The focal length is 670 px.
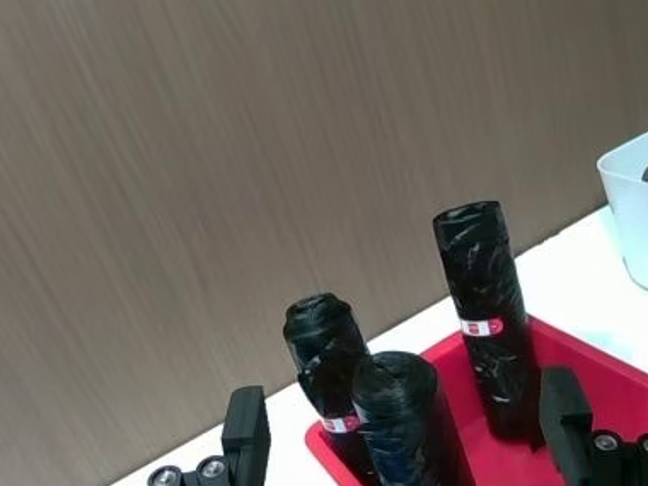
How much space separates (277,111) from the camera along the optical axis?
554mm

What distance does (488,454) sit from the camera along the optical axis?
47.0 centimetres

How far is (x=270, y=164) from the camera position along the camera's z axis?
1.850 feet

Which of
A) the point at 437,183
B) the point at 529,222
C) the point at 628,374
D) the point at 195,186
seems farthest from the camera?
the point at 529,222

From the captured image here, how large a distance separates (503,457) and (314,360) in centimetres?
16.8

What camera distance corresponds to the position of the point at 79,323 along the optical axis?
0.54m

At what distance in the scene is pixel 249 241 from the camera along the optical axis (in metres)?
0.57

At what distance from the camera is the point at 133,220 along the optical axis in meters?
0.54

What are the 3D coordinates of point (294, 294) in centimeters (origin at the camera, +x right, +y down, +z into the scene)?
(-2.5, 4.4, 60.4)

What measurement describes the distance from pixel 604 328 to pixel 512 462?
15.9 centimetres

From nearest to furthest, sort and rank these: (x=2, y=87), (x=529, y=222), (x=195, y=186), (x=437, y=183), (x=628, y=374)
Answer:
(x=628, y=374) < (x=2, y=87) < (x=195, y=186) < (x=437, y=183) < (x=529, y=222)

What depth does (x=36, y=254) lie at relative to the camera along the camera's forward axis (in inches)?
20.29

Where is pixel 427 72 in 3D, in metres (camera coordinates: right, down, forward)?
(0.094, -0.155, 0.595)

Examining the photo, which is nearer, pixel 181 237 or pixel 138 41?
pixel 138 41

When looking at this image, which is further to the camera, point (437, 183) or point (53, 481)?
point (437, 183)

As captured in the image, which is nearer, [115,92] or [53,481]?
[115,92]

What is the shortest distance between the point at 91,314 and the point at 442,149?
13.16 inches

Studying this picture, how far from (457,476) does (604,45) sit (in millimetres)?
518

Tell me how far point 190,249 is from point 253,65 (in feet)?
0.52

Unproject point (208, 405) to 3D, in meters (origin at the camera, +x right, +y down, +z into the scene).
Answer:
(-0.098, 0.138, 0.601)

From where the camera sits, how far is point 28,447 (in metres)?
0.55

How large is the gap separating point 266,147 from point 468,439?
0.28 meters

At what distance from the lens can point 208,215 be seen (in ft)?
1.82
